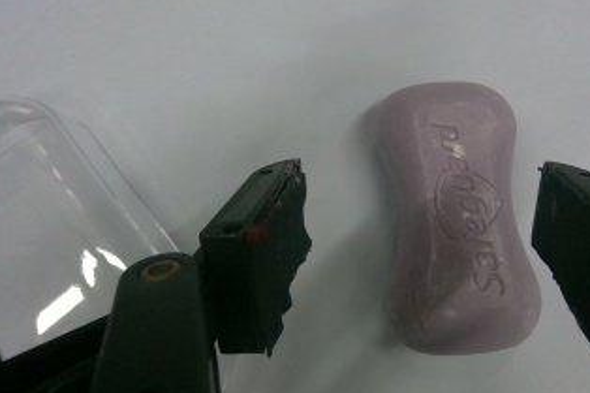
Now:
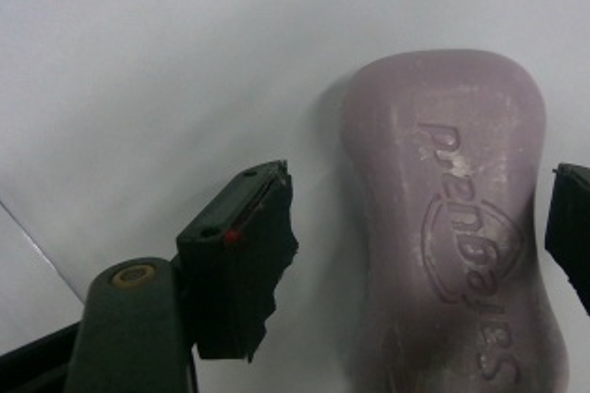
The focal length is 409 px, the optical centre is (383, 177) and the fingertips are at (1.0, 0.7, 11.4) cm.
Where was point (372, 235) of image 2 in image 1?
[400, 200]
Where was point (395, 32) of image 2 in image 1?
[412, 71]
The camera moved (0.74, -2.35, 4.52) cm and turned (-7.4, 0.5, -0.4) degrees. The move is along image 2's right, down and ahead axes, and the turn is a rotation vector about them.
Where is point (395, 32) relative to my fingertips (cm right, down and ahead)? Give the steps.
Match in image 1: (412, 71)
Lens distortion: small
Corrected for the turn = (412, 71) rotated by (7.4, -0.5, 0.4) degrees = (411, 13)
Disparity in y = 13 - 32 = -19 px
Pixels from centre = 13 - 177 = -164 px
Depth = (focal length * move down - pixels from centre * move ahead) / disparity = (409 * (-2.35) - (-164) * 4.52) / (-19) = (-961.15 - (-741.28)) / (-19) = -219.87 / (-19) = 11.6 cm
Right of the camera = (x - centre x) * depth / focal length = (395 - 383) * 11.6 / 409 = 0.3 cm
Down from the camera = (y - centre y) * depth / focal length = (32 - 177) * 11.6 / 409 = -4.1 cm
Offset = (right, down, depth) - fingertips = (0.3, -4.1, 11.6) - (1.0, 0.7, 11.4) = (-0.7, -4.8, 0.2) cm
Would the fingertips close on that exact spot? no
